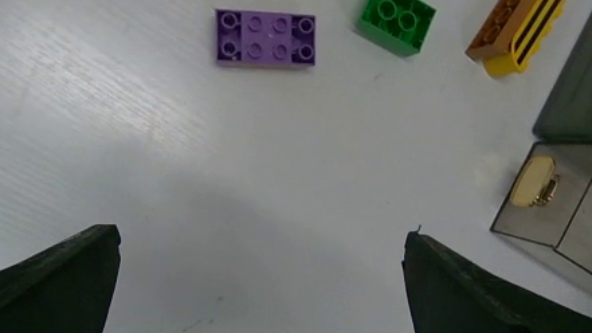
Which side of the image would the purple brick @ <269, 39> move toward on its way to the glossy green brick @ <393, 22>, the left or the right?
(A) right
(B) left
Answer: A
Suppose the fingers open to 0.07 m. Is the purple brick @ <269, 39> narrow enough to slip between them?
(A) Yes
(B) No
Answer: A
